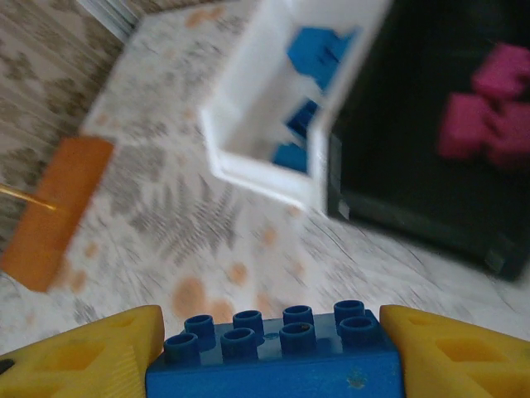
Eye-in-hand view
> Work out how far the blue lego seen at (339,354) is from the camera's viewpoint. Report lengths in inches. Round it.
About 3 inches from the camera.
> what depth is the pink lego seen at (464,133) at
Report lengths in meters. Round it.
About 0.20 meters from the camera.
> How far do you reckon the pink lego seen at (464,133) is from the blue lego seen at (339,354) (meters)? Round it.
Close to 0.19 meters.
